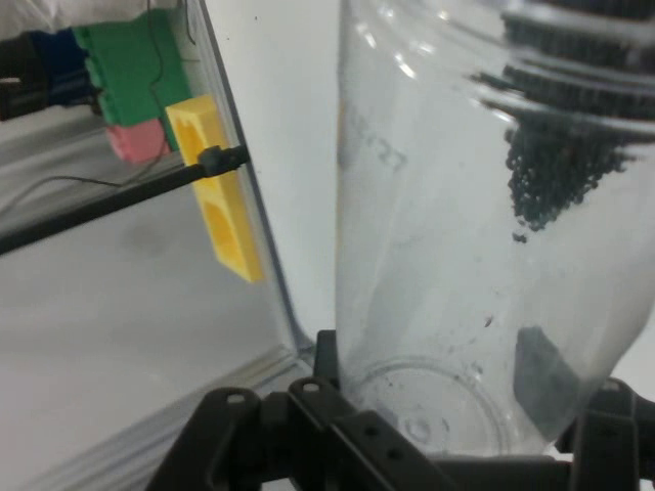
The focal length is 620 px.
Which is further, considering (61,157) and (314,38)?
(61,157)

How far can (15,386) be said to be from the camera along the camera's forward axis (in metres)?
1.205

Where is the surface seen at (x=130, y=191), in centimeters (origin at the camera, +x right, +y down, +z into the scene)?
(-23.7, -6.4, 74.8)

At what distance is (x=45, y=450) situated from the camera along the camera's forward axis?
1.053 m

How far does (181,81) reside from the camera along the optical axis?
2133 millimetres

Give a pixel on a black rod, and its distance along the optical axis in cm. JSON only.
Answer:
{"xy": [123, 195], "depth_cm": 74.5}

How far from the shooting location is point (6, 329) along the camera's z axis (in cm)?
137.2

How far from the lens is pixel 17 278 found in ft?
5.105

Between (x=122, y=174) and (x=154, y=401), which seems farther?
(x=122, y=174)

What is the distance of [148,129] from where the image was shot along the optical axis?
210.7cm

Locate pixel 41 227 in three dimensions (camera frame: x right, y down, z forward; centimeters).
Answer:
(-31.7, -1.9, 69.2)

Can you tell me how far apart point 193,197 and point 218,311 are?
57.7cm

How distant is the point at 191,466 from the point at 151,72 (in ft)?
6.964

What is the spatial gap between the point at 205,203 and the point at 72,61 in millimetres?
1456

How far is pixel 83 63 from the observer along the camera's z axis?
2215 millimetres

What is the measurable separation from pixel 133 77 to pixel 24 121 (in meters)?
1.127

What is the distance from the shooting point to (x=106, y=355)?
124.9 cm

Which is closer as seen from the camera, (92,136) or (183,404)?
(183,404)

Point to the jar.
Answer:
(460,256)
